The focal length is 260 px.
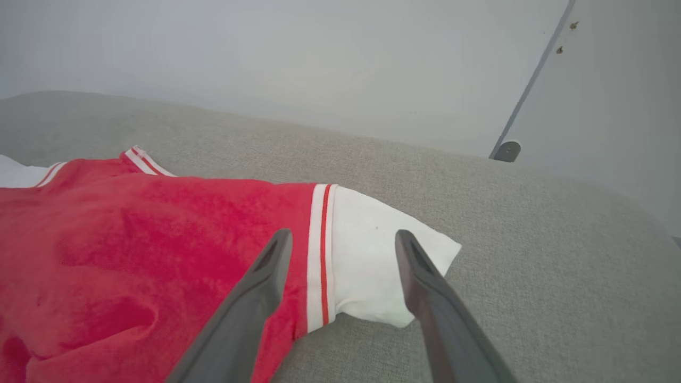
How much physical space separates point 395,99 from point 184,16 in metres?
0.428

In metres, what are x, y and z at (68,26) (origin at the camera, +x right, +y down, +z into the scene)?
(-0.585, -0.356, 0.531)

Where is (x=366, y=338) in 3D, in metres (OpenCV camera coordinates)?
(0.019, 0.103, 0.183)

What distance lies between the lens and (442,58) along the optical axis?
43.0cm

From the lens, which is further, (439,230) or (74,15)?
(74,15)

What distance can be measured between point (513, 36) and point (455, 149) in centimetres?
21.6

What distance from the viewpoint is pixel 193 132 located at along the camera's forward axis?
345 mm

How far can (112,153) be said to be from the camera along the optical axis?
12.12 inches

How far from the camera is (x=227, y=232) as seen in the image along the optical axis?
0.190m

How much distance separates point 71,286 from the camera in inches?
6.19

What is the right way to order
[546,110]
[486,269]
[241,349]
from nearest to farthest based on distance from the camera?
[241,349]
[486,269]
[546,110]

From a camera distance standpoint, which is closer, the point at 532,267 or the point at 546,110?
the point at 532,267

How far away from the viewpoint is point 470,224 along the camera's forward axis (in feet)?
0.828

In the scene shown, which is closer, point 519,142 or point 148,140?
point 148,140

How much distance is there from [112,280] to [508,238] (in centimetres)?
31.3

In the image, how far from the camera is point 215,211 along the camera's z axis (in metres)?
0.198

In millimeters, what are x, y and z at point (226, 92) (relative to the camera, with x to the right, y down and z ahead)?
(-254, -221, 585)

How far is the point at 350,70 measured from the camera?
19.02 inches

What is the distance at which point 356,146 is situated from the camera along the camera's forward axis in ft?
1.113

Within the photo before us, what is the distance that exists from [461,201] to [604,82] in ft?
1.218

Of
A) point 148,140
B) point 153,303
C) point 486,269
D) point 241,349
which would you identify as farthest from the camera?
point 148,140

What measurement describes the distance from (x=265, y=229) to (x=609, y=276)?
301 mm

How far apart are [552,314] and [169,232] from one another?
0.959 feet
